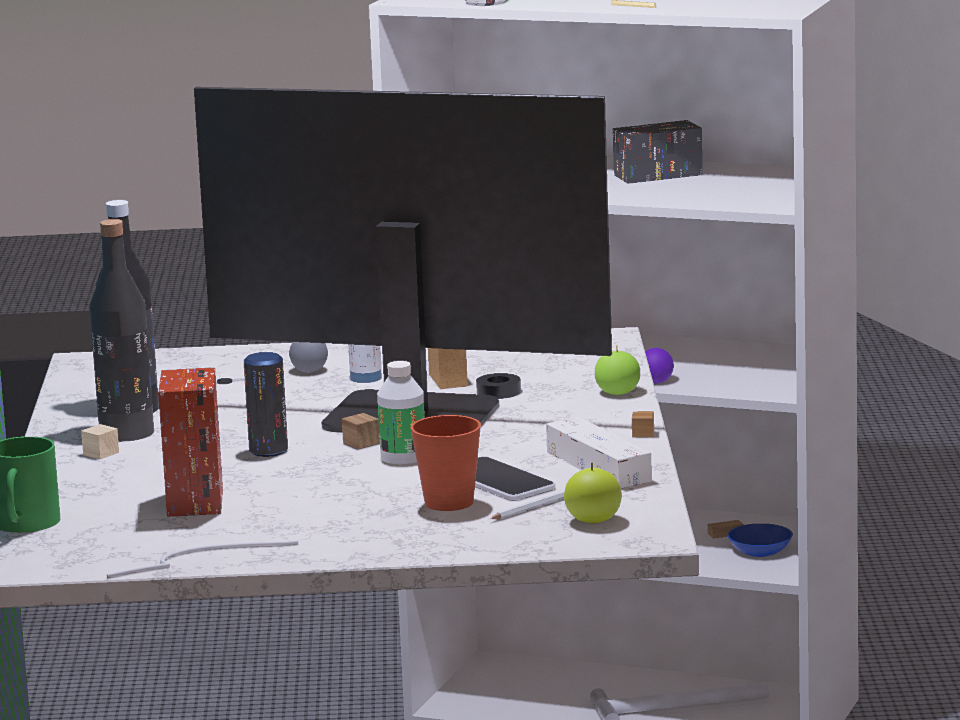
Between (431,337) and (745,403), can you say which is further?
(745,403)

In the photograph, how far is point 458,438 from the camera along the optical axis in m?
4.057

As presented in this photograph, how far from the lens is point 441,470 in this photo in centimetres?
407.3

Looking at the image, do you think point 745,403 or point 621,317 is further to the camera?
point 621,317

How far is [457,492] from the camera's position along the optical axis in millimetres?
4087

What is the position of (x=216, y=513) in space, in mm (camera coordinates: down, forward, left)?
(196, 4117, 337)

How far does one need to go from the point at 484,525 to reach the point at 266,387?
0.426 metres

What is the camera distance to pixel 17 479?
405.9cm

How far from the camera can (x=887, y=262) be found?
24.690 ft

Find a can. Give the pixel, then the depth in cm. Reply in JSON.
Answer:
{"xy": [265, 404], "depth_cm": 430.6}

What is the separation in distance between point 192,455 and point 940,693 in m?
1.849

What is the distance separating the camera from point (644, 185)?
16.879 feet

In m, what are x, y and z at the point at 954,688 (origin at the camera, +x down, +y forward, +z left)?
(0.560, 5.492, -0.808)

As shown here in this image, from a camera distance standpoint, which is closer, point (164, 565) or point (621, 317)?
point (164, 565)

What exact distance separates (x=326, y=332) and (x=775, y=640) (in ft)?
4.420

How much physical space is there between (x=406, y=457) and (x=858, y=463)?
2.516 meters

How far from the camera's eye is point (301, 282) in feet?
14.625

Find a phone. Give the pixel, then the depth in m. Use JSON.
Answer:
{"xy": [509, 480], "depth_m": 4.175}

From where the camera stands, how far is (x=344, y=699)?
5.549m
